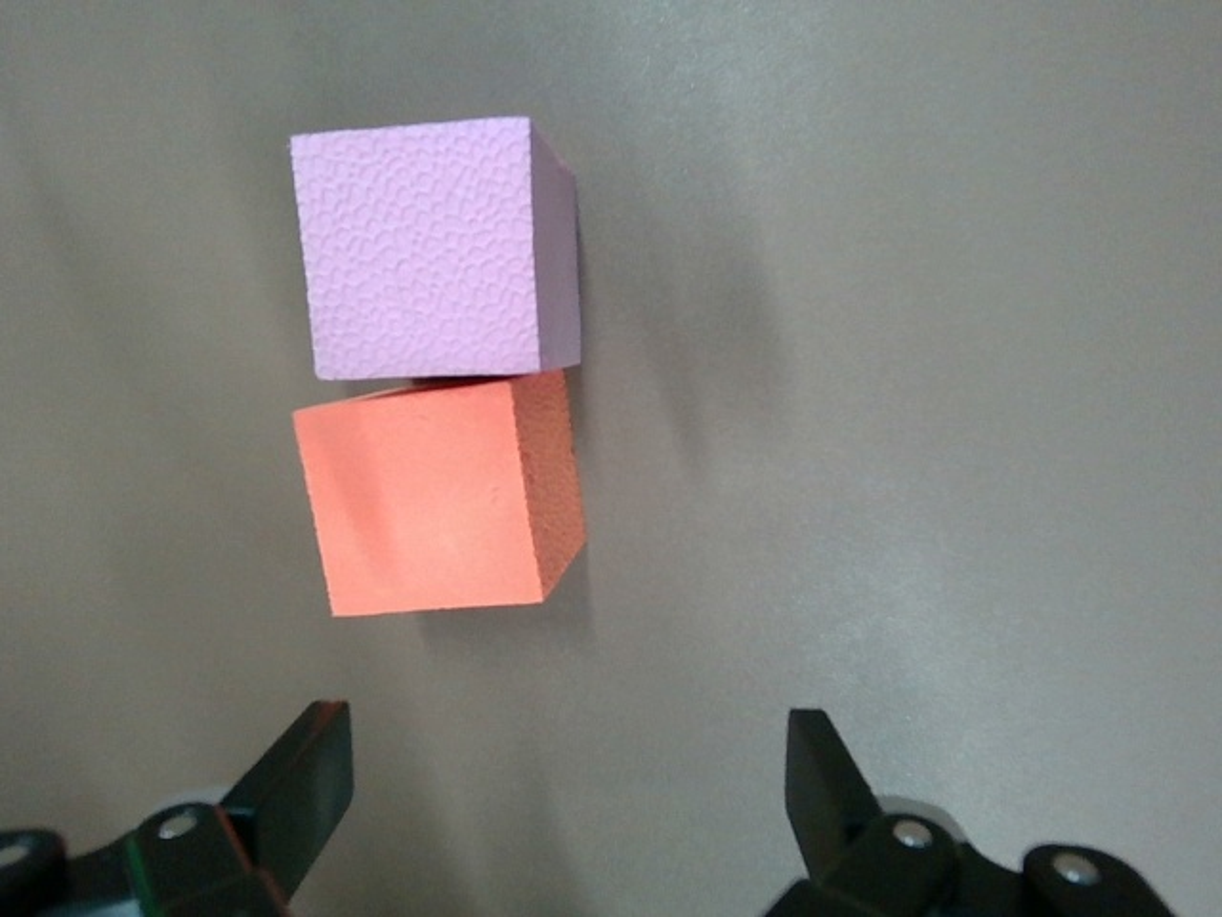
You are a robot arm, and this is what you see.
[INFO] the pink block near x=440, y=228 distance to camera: 17.9 centimetres
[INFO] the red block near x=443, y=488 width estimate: 7.9 centimetres
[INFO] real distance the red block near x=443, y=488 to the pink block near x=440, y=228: 6.6 centimetres
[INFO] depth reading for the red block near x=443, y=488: 19.6 centimetres
